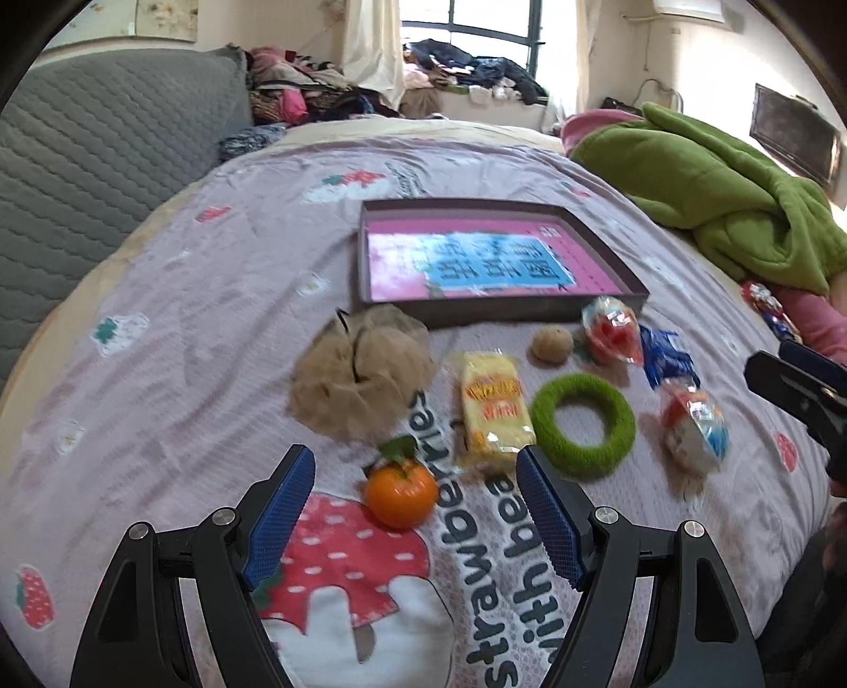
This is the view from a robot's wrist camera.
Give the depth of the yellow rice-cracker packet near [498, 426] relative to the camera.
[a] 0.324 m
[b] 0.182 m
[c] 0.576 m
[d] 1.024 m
b
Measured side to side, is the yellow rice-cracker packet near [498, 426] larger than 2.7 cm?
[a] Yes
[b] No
a
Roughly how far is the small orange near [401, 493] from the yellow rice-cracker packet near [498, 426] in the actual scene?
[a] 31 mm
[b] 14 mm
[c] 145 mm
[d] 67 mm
d
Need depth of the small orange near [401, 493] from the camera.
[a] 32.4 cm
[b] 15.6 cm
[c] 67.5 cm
b
